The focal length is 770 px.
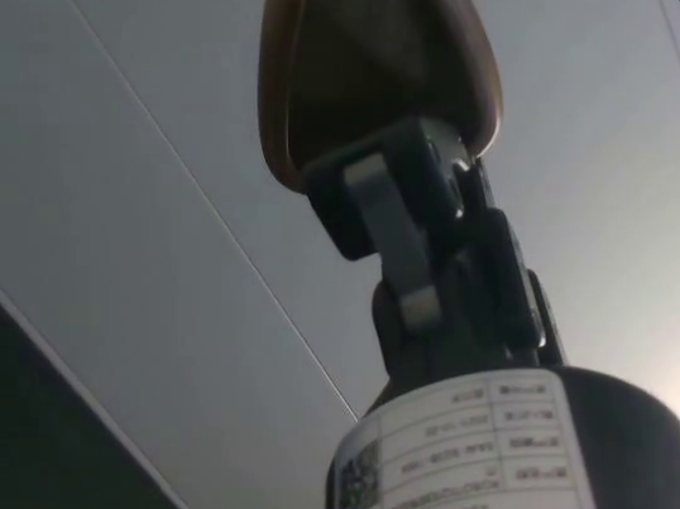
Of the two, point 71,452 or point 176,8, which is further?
point 71,452

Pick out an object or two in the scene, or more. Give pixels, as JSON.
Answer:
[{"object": "cup", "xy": [374, 56]}]

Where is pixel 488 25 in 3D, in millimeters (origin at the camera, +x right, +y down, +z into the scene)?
(233, -358, 1211)

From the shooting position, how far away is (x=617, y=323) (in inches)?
57.03

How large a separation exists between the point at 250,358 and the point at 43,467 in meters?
0.42

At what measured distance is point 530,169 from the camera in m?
1.31

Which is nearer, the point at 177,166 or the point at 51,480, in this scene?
the point at 177,166

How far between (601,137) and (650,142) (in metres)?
0.09

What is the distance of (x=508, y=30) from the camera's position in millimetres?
1217

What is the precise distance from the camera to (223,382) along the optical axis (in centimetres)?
143.9

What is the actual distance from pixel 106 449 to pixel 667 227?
109.9 cm

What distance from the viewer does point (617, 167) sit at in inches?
52.01

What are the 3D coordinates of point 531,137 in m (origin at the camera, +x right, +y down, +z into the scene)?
(0.321, -0.197, 1.290)

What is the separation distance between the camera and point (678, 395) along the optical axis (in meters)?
1.52

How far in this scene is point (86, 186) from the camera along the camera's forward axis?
1.27m

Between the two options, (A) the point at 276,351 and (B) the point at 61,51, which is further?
(A) the point at 276,351

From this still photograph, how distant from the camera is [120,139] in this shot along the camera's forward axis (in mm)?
1243

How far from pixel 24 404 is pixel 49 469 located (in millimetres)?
134
